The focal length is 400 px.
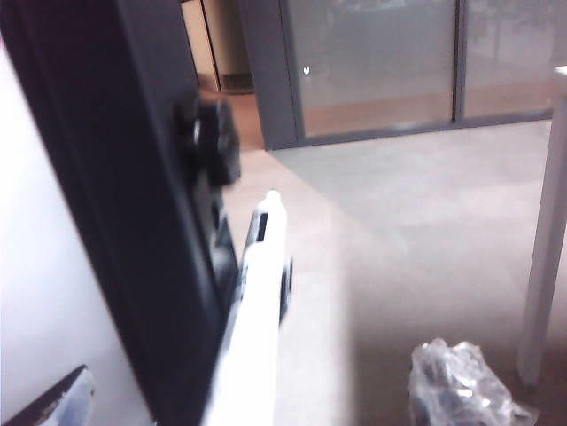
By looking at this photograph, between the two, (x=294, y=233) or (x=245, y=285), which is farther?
(x=294, y=233)

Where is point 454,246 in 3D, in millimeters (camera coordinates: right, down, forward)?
(660, 138, 1613)

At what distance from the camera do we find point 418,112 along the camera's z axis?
2.81 metres

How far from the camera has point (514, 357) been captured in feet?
3.67

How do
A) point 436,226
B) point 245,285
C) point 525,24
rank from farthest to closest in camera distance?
point 525,24 → point 436,226 → point 245,285

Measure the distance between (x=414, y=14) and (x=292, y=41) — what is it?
0.78m

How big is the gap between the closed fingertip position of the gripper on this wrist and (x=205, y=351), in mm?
36

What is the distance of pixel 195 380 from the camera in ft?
0.44

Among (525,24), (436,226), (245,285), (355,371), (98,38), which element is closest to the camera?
(98,38)

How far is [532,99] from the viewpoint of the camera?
2712mm

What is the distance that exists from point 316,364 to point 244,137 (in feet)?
8.29

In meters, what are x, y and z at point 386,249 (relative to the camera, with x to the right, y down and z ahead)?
(0.403, 0.156, 1.654)

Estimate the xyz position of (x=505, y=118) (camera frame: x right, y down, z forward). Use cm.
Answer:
(148.6, -63.8, 277.6)

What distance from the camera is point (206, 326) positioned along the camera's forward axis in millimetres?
122

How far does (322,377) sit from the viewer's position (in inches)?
45.24

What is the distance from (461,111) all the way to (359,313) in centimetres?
200.4

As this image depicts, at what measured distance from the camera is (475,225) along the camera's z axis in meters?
1.72

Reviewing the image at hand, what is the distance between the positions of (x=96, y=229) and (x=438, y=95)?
296.3 cm

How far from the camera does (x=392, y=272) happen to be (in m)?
1.52

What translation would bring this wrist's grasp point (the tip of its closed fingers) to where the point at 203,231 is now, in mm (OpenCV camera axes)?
(-15, -32, 17)

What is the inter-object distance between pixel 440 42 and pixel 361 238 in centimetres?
161.5

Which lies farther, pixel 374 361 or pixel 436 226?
pixel 436 226

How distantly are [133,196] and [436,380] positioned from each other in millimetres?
84

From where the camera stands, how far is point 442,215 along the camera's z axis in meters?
1.84

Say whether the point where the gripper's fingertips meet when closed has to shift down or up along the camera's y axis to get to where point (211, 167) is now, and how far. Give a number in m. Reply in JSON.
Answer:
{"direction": "up", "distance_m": 0.049}

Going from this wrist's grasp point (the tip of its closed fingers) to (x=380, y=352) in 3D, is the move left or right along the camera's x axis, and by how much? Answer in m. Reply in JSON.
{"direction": "right", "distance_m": 0.281}

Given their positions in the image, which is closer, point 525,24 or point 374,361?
point 374,361
